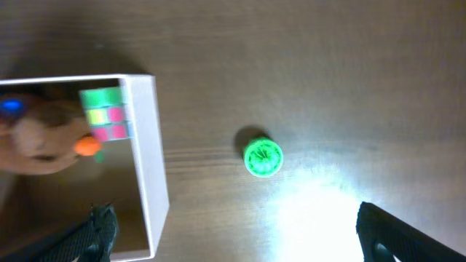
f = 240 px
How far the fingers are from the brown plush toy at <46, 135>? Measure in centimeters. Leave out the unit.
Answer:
22.0
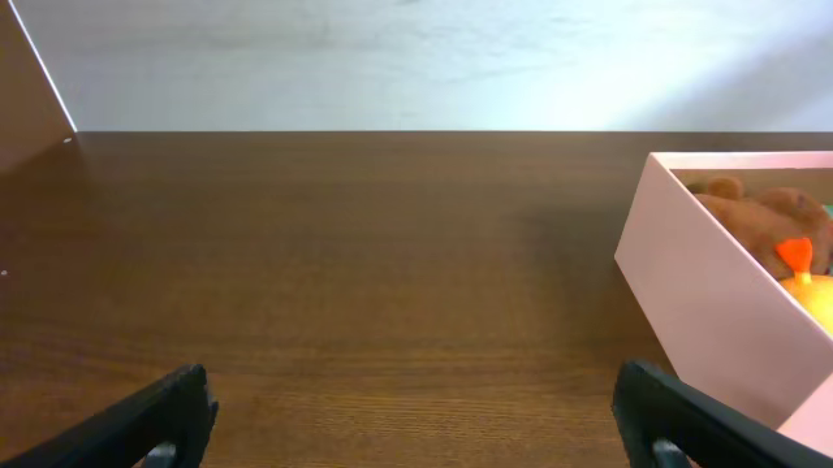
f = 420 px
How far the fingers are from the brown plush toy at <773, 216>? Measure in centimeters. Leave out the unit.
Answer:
30.3
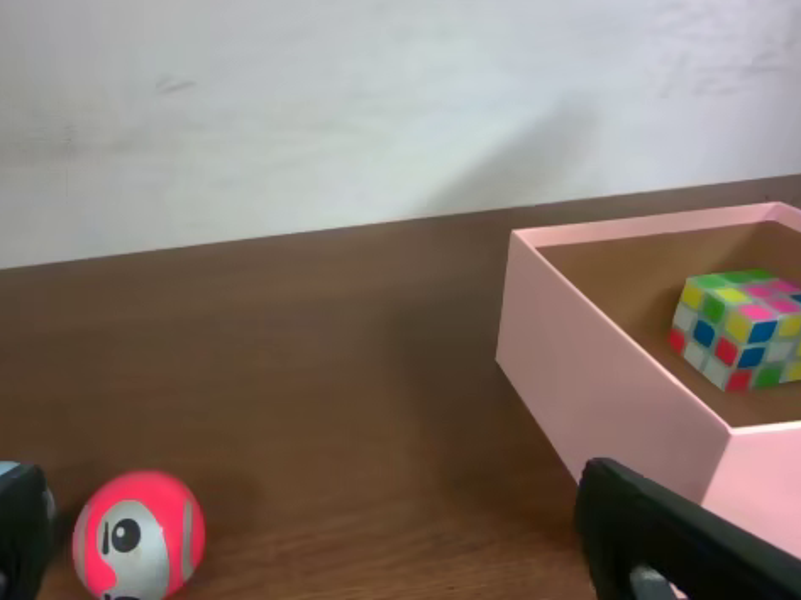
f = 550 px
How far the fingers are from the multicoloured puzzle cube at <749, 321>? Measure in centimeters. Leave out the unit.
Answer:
33.5
